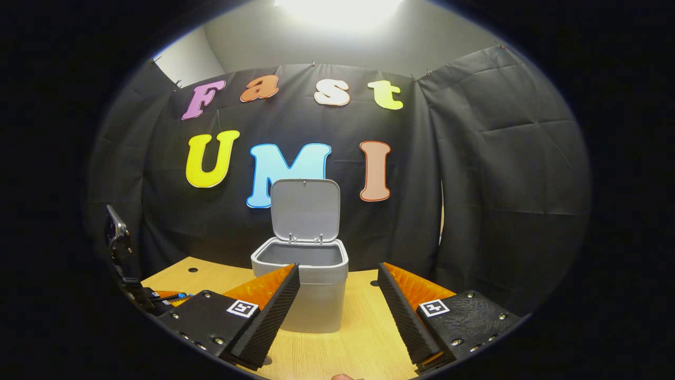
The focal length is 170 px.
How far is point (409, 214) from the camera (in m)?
0.757
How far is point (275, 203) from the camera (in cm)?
42.8
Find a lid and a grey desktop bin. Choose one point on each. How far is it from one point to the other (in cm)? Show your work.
Lid: pixel (306, 198), depth ≈ 43.6 cm
Grey desktop bin: pixel (306, 244), depth ≈ 44.1 cm
Offset across the image ≈ 14.5 cm
Depth offset = 44.1 − 43.6 = 0.5 cm
Total distance = √(offset across the image² + depth offset²) = √(14.5² + 0.5²) = 14.5 cm
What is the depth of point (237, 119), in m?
0.617
